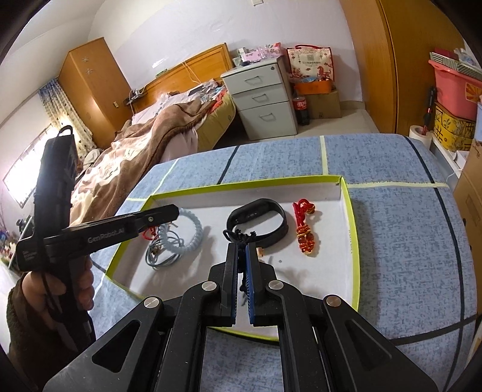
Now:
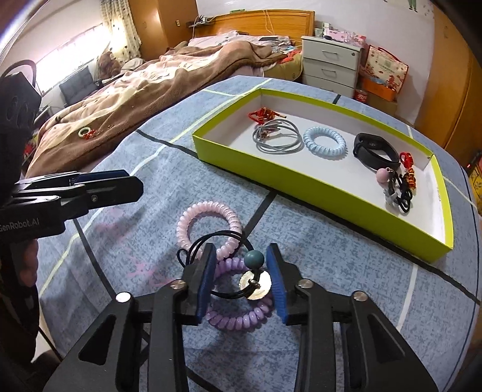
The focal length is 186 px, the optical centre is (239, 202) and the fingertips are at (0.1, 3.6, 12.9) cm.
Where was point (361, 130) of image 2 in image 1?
[242, 200]
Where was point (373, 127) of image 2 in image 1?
[257, 189]
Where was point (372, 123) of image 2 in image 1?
[255, 186]
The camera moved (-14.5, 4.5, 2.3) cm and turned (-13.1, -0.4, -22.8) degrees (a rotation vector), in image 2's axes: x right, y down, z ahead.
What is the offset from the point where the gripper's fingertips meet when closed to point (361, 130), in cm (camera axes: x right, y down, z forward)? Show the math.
In image 1: (242, 200)
Lens distortion: too large to triangulate
Depth ≈ 19.5 cm
Right of the camera ≈ 16.3 cm
Down from the camera ≈ -9.7 cm
Offset = (right, down, depth) - fingertips = (16.3, -9.7, 19.5) - (0.1, 3.6, 12.9) = (16.2, -13.3, 6.6) cm
Between the fingers? no
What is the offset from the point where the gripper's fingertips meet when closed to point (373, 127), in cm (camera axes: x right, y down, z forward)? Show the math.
In image 1: (257, 189)
Lens distortion: too large to triangulate
Depth ≈ 18.1 cm
Right of the camera ≈ 17.5 cm
Down from the camera ≈ -9.9 cm
Offset = (right, down, depth) - fingertips = (17.5, -9.9, 18.1) - (0.1, 3.6, 12.9) = (17.4, -13.5, 5.2) cm
Between the fingers? no
